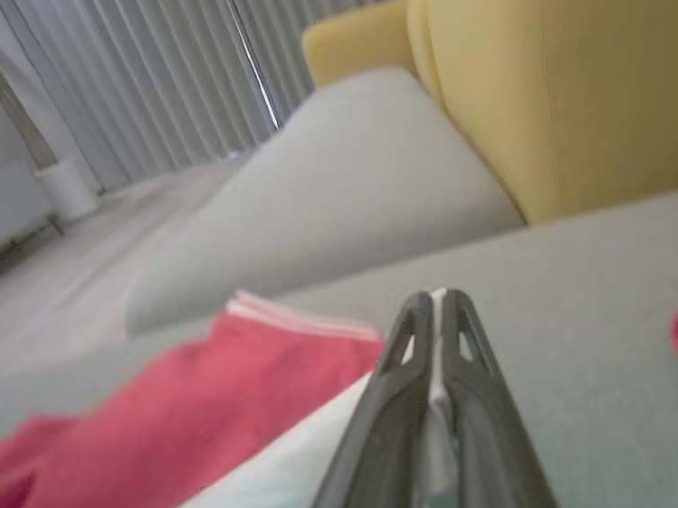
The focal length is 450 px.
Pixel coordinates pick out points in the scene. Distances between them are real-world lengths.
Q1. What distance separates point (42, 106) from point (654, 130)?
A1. 415 centimetres

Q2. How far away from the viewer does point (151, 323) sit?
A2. 63 centimetres

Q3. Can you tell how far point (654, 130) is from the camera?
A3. 41 centimetres

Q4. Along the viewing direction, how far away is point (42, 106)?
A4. 366 centimetres

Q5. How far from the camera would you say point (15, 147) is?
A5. 333 centimetres

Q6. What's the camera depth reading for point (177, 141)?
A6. 390 centimetres

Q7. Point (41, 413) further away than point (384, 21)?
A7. No

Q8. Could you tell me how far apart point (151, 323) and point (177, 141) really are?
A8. 356 centimetres

